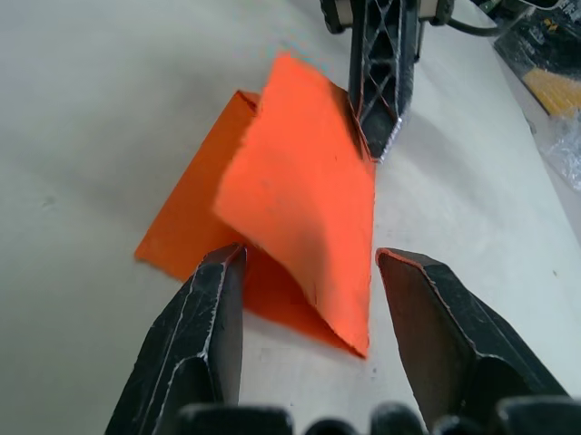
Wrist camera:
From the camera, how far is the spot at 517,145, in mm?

321 mm.

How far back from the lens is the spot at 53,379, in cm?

7.4 cm.

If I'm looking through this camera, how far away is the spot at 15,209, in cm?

8.6 cm.

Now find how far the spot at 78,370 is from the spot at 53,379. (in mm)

5 mm.

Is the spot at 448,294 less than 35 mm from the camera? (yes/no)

No.

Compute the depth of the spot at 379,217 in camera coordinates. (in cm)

14.8 cm.

